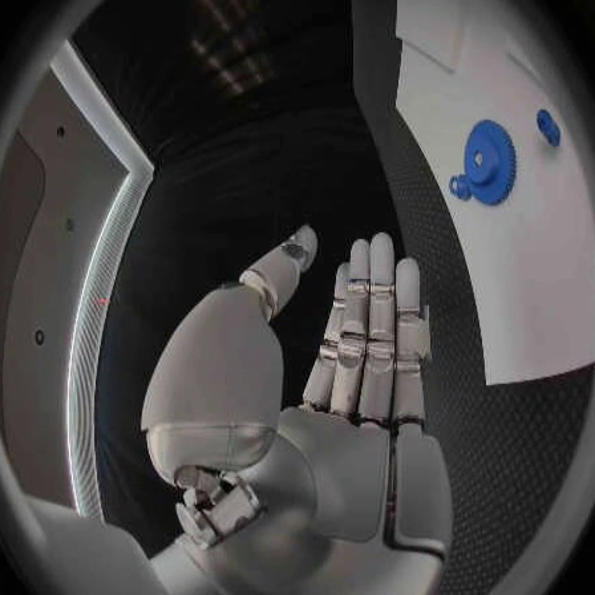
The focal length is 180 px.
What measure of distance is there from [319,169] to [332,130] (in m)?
0.267

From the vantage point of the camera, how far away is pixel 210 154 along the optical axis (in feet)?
3.271

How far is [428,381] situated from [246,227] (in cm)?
77.0

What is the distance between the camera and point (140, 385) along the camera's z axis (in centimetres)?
65.6

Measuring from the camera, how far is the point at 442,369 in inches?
8.18

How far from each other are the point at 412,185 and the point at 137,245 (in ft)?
4.962

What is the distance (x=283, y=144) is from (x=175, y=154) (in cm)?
96.7

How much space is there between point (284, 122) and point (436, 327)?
1153 mm

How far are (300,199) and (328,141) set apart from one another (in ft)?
1.141

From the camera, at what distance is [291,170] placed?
798mm

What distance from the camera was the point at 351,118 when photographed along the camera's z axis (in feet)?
2.723

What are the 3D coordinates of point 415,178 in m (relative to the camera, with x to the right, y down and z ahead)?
(0.203, -0.166, 0.253)

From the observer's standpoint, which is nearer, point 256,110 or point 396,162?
point 396,162

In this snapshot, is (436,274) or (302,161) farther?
(302,161)

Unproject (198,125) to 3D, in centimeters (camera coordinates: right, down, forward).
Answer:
(-69.7, -99.5, 97.3)

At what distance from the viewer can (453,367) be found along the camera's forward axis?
0.184 meters

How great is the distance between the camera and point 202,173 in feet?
3.151

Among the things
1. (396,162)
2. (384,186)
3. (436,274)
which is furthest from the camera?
(384,186)

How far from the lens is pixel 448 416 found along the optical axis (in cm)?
18.2

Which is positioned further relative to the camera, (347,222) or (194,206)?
(194,206)

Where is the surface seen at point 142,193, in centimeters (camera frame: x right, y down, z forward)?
(-130.4, -72.7, 111.8)

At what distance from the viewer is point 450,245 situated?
188 millimetres

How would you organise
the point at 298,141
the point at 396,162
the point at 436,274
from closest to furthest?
the point at 436,274, the point at 396,162, the point at 298,141
